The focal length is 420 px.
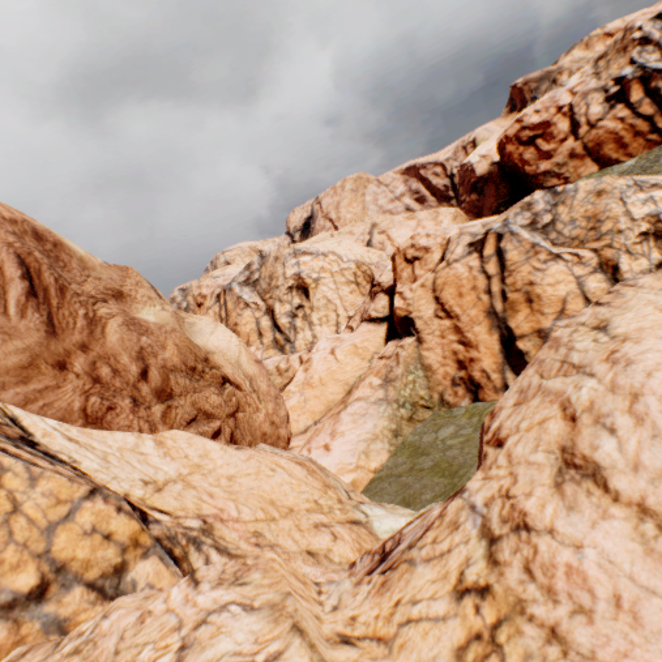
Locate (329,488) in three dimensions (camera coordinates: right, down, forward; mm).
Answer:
(-60, 4824, 12790)

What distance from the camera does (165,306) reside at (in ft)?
51.4

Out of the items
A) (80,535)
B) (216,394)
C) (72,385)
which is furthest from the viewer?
(216,394)

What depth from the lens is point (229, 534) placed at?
28.6 feet

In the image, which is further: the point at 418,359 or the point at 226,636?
the point at 418,359

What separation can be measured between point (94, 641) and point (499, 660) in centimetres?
330

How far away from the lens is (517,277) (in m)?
18.0

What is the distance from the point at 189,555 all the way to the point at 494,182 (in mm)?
67532

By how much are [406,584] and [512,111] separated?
8819 centimetres

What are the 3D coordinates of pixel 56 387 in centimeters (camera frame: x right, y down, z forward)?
(-638, 131, 945)

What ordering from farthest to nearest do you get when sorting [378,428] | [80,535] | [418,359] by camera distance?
[418,359]
[378,428]
[80,535]

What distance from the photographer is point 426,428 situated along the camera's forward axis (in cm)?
1880

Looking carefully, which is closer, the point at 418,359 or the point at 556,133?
the point at 418,359

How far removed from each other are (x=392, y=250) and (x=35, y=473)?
52.0 m

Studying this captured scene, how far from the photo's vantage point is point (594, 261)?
54.4ft

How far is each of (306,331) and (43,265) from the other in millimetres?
26484

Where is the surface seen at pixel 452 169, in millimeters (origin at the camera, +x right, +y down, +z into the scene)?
(22311, -29937, 78161)

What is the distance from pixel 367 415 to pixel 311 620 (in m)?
16.5

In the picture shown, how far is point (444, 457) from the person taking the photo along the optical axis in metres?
15.3

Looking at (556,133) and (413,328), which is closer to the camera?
(413,328)

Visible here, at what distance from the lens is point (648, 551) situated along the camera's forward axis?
2.65 m

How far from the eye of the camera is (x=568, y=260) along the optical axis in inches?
671

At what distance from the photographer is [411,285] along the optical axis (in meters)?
23.0
